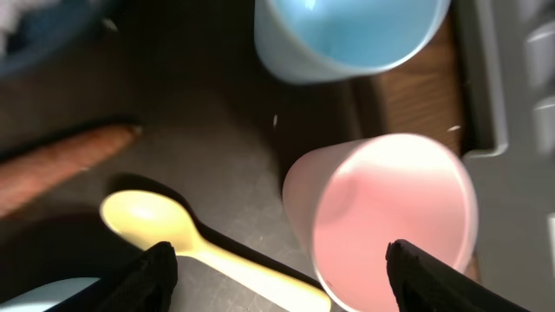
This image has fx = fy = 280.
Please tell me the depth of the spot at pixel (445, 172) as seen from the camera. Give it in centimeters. 12.0 centimeters.
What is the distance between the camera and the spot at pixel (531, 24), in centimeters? 15.9 centimeters.
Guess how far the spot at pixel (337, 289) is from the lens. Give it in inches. 4.4 inches.
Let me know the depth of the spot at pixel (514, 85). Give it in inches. 6.8 inches.
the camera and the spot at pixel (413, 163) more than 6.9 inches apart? No.
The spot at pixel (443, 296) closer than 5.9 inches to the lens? Yes.
